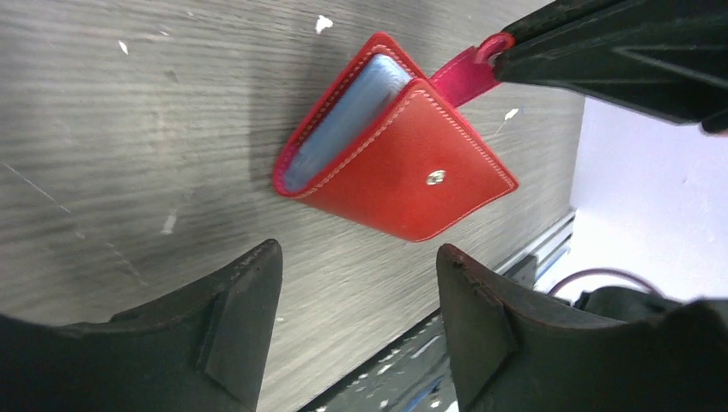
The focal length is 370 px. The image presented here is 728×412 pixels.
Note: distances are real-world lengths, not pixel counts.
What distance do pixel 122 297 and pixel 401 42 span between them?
0.587ft

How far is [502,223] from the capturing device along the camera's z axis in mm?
373

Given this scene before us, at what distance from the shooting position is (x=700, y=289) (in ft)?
1.726

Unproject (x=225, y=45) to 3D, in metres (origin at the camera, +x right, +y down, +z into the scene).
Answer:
(-0.050, -0.059, 0.133)

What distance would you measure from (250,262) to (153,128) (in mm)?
54

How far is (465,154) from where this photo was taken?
0.161 m

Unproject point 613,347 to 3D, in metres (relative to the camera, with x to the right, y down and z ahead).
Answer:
(0.031, 0.017, 0.046)

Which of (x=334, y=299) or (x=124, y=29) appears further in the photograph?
(x=334, y=299)

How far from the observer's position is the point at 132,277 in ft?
0.406

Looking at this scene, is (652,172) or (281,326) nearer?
(281,326)

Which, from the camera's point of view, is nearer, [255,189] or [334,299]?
[255,189]

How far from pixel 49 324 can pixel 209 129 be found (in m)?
0.078

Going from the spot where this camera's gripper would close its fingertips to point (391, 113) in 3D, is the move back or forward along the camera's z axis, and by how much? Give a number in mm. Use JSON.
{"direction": "back", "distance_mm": 21}

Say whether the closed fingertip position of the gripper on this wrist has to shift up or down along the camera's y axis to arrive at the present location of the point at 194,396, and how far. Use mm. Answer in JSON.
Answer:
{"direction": "down", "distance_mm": 20}

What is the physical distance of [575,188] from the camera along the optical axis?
0.597m

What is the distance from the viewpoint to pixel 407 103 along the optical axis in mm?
127

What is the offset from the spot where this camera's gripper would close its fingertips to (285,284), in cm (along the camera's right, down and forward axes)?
(-3.4, 1.8, 2.5)

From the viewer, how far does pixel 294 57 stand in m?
0.155

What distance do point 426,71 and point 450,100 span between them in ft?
0.235

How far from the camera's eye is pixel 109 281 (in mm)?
119

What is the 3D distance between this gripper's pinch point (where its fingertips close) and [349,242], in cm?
5.5

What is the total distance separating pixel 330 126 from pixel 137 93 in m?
0.066

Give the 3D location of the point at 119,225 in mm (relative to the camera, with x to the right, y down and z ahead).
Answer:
(-78, 5, 118)

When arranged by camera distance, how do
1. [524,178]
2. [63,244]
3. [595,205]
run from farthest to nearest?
1. [595,205]
2. [524,178]
3. [63,244]

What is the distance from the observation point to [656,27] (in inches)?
4.26

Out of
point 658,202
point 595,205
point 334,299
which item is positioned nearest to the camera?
point 334,299

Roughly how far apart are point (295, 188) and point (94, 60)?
76mm
